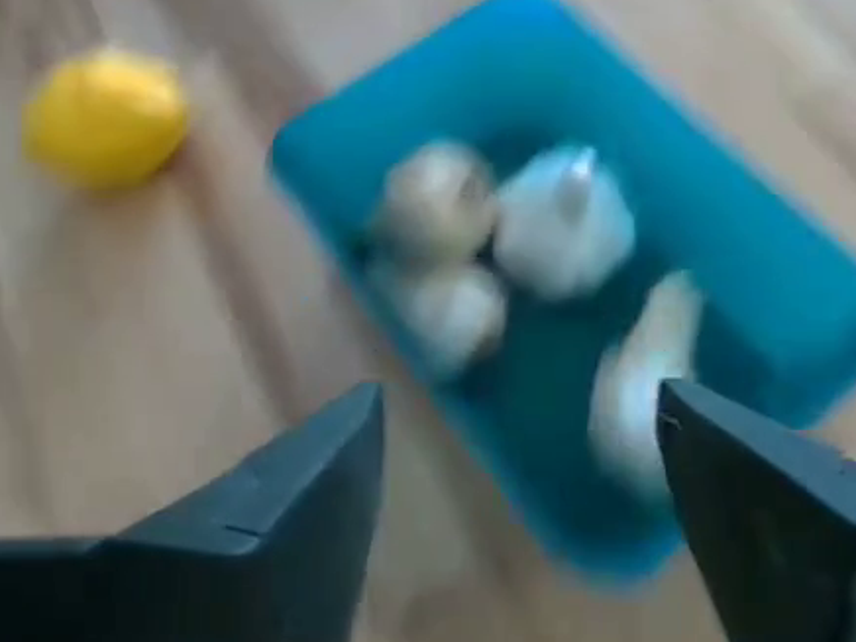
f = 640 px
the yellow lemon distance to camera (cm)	26.4
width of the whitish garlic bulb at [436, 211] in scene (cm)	4.1
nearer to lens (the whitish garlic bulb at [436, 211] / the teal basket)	whitish garlic bulb
